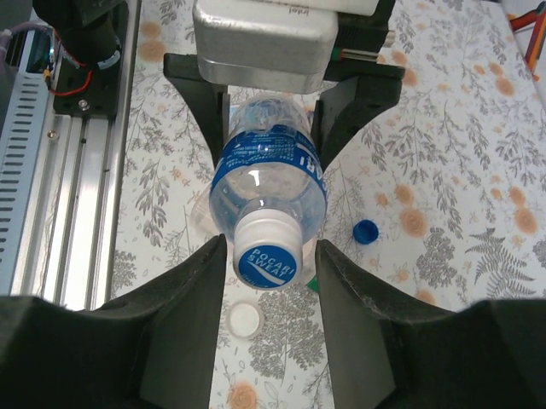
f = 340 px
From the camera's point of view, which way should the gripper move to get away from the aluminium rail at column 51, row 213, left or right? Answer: right
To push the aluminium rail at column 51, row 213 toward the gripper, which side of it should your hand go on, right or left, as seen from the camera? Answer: left
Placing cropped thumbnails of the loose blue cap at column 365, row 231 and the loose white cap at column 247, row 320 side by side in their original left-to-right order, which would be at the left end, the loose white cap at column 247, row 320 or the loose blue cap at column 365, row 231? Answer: the loose white cap
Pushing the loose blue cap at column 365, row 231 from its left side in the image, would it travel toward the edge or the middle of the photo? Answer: the edge
